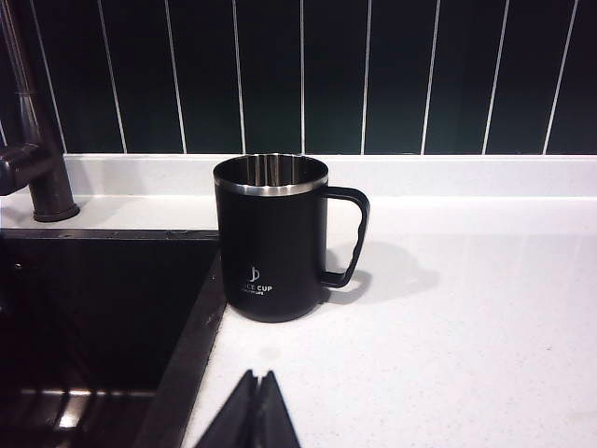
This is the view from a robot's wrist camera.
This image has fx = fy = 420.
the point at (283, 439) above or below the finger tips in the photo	Below.
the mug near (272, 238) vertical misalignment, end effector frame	3 inches down.
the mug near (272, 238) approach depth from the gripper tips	7 inches.
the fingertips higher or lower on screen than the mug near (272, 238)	Lower.
